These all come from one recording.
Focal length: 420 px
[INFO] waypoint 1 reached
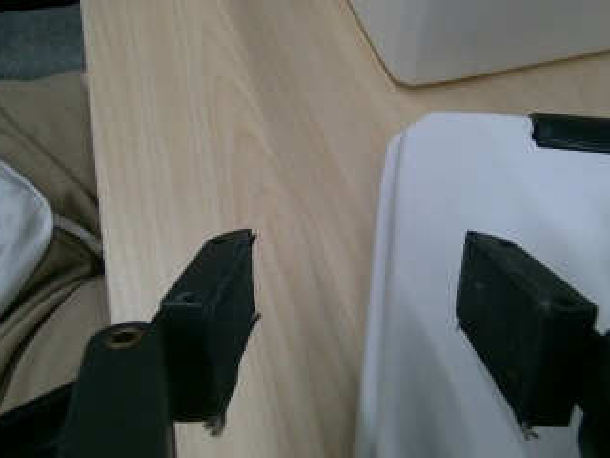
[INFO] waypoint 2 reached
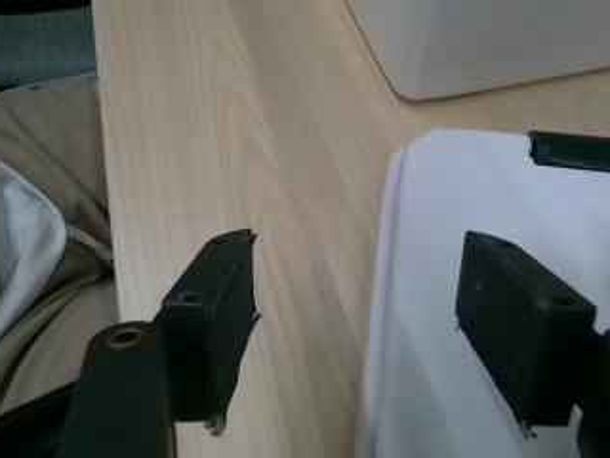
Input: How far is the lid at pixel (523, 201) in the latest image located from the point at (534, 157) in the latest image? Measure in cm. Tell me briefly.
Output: That's roughly 2.3 cm.
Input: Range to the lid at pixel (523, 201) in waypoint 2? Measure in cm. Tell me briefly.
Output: Approximately 15.7 cm.
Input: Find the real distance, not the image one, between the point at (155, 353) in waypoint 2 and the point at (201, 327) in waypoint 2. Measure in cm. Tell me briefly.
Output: They're about 0.9 cm apart.
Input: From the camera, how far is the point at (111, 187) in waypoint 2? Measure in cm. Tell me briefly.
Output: The point at (111, 187) in waypoint 2 sits about 20.3 cm away.
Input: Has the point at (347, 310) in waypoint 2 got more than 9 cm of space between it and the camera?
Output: yes
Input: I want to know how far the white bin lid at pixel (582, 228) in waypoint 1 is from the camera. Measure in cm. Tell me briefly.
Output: It's about 14.2 cm away.
